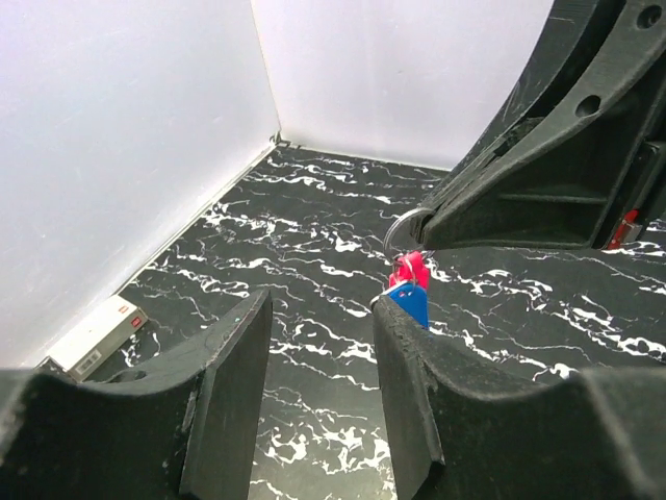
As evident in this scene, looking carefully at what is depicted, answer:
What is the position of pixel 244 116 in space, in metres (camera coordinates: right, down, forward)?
(-0.166, -0.279, 0.832)

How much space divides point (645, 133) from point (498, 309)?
14.53 inches

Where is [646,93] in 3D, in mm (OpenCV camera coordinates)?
(121, -60, 152)

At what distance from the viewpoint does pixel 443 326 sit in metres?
0.492

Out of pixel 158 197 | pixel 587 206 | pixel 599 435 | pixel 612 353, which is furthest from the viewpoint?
pixel 158 197

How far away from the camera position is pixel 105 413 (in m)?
0.045

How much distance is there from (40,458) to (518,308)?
529 mm

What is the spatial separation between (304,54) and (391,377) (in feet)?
2.593

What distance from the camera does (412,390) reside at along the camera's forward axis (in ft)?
0.266

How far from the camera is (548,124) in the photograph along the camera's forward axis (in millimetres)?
161

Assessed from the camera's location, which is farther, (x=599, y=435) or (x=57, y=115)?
(x=57, y=115)

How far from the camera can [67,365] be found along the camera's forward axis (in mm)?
501

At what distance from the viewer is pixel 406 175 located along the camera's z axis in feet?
2.407

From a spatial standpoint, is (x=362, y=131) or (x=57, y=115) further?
(x=362, y=131)

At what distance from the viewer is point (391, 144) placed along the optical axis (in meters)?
0.802

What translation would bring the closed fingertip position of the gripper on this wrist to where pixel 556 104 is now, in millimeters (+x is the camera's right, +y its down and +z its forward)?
(102, -83, 25)

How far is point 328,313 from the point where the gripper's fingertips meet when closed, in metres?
0.392

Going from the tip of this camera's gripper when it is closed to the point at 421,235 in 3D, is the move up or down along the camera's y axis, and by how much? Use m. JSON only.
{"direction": "up", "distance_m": 0.026}

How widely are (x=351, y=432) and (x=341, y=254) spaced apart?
0.266 m

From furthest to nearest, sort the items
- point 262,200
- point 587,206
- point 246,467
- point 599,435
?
1. point 262,200
2. point 587,206
3. point 246,467
4. point 599,435

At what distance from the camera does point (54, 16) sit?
1.668ft

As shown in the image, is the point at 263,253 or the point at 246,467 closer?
the point at 246,467

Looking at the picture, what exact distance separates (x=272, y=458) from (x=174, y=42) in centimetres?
63.6

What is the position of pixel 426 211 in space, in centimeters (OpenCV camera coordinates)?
(4.3, -1.8, 17.5)

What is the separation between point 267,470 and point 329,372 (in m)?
0.121

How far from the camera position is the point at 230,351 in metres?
0.090

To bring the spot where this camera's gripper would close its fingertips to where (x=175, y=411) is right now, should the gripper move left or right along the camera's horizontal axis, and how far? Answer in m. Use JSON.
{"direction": "left", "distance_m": 0.019}
